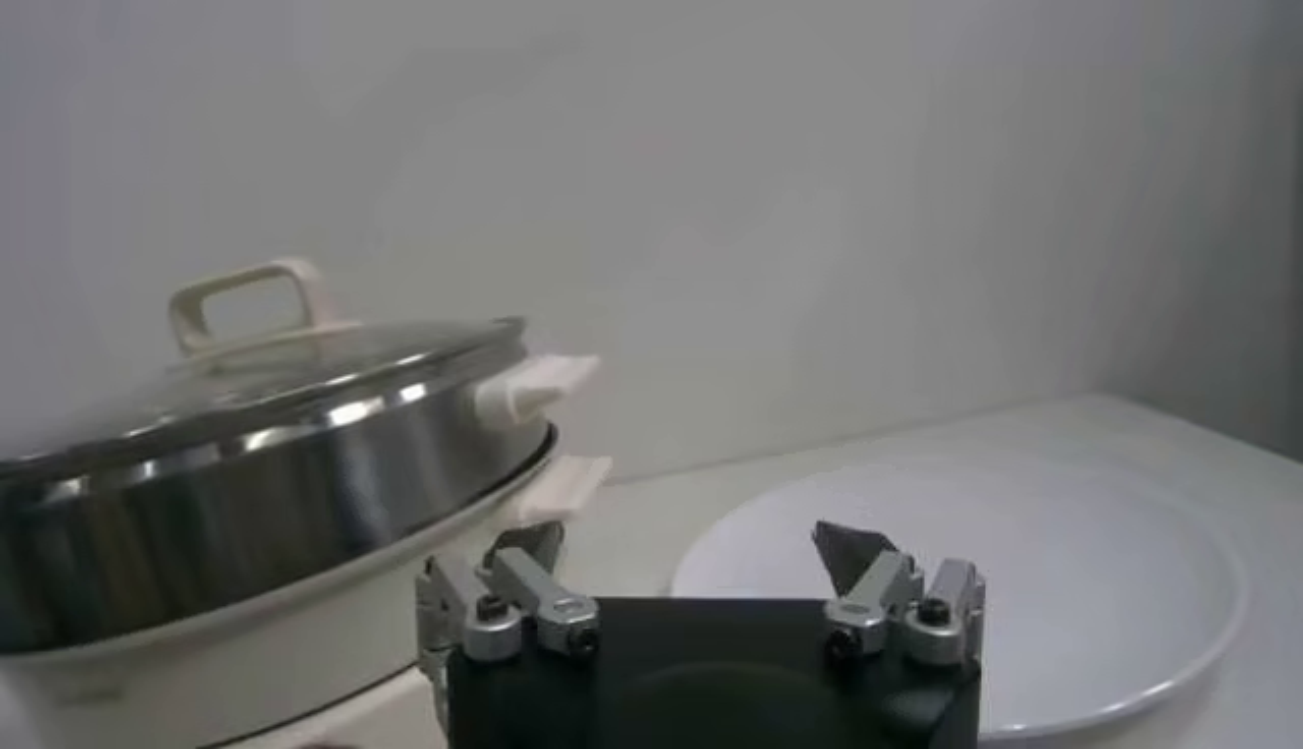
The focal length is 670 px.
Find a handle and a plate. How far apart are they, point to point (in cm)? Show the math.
Handle: pixel (200, 347), depth ≈ 36.9 cm
Plate: pixel (1114, 579), depth ≈ 38.5 cm
Difference across the image ≈ 53.8 cm
Depth difference = 38.5 − 36.9 = 1.6 cm
Total distance = √(difference across the image² + depth difference²) = √(53.8² + 1.6²) = 53.8 cm
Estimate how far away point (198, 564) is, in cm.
24.7
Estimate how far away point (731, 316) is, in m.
0.726
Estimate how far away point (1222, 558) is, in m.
0.359
